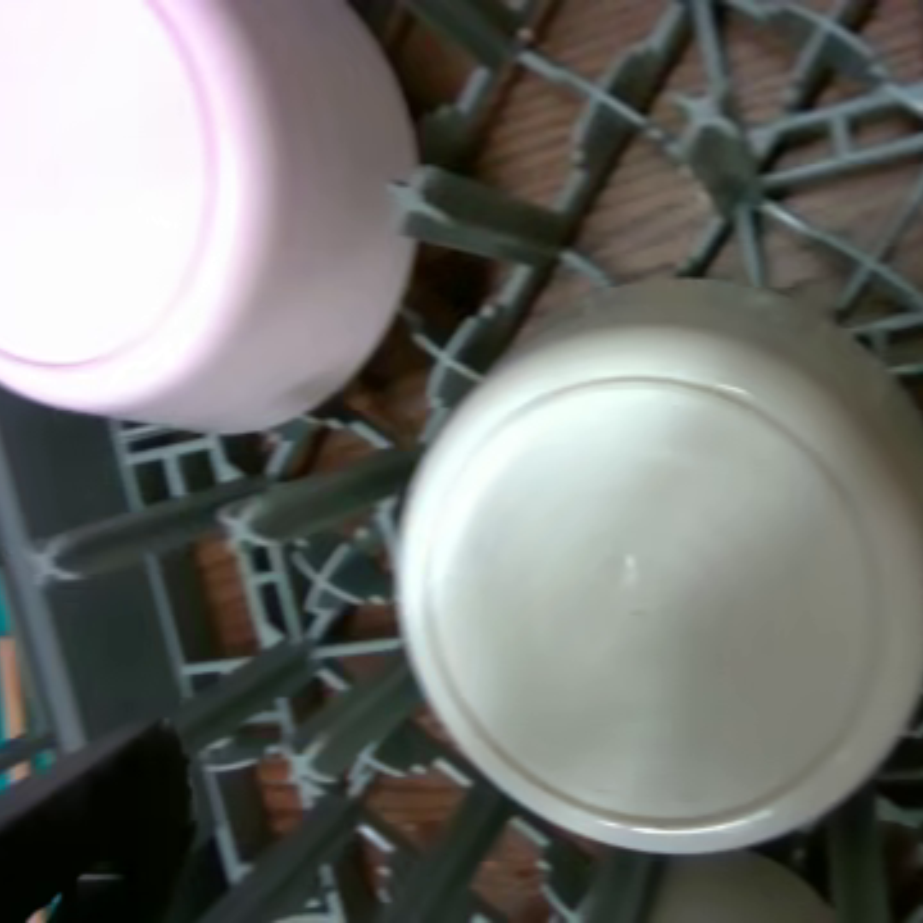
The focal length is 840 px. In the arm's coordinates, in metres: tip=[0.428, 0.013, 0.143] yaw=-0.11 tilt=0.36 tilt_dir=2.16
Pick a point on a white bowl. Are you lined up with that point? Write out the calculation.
White bowl: pixel (678, 534)
Where the gripper would land: (652, 616)
Error right in the picture ≈ 0.004 m
Error up in the picture ≈ 0.015 m
Picture right, in the arm's axes = (cos(yaw), sin(yaw)) = (cos(-0.11), sin(-0.11)) = (0.994, -0.110)
Picture up, in the arm's axes = (-sin(yaw), cos(yaw)) = (0.110, 0.994)
Move = error right · picture right + error up · picture up = 0.004 · (0.994, -0.110) + 0.015 · (0.110, 0.994) = (0.006, 0.014) m
Goal = tip + move = (0.428, 0.013) + (0.006, 0.014) = (0.434, 0.027) m
Length of the move = √(0.006² + 0.014²) = 0.015 m
Lined up (within 0.02 m)? 0.015 < 0.02, so yes
